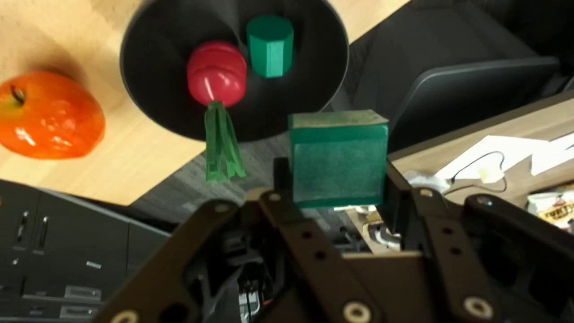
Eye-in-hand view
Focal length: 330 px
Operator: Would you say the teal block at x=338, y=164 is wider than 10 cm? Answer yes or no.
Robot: no
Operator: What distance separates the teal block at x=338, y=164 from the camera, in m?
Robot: 0.149 m
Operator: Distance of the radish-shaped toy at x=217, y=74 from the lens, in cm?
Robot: 27.4 cm
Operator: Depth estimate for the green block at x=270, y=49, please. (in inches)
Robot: 10.8 in
